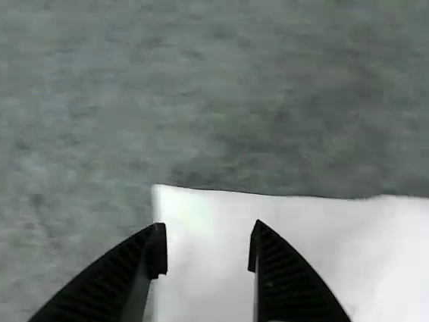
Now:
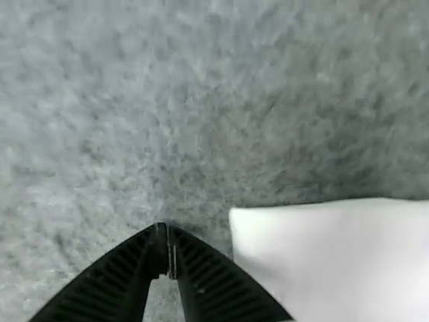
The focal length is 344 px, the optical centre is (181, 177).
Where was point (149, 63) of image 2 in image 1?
[113, 100]
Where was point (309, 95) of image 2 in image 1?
[204, 134]
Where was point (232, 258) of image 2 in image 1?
hidden
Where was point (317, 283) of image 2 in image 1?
[203, 260]
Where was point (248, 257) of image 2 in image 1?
hidden
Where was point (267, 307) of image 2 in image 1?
on the gripper
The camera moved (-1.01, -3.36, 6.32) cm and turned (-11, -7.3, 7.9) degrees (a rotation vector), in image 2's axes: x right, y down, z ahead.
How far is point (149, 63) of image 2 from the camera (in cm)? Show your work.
Match in image 1: (113, 100)
Lens distortion: small
Corrected for the turn = (113, 100) rotated by (11, 7.3, -7.9) degrees = (140, 37)
Parallax in y = 37 − 63 = -26 px
Pixels from centre = 37 − 177 = -140 px
Depth = (focal length × move down − pixels from centre × move ahead) ÷ parallax = (344 × (-3.36) − (-140) × 6.32) ÷ (-26) = (-1155.84 − (-884.8)) ÷ (-26) = -271.04 ÷ (-26) = 10.4 cm
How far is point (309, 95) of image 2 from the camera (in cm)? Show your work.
Match in image 1: (204, 134)
Lens distortion: small
Corrected for the turn = (204, 134) rotated by (11, 7.3, -7.9) degrees = (239, 57)
Parallax in x = 239 − 309 = -70 px
Pixels from centre = 239 − 181 = 58 px
Depth = (focal length × move right − pixels from centre × move ahead) ÷ parallax = (344 × (-1.01) − 58 × 6.32) ÷ (-70) = (-347.44 − 366.56) ÷ (-70) = -714 ÷ (-70) = 10.2 cm
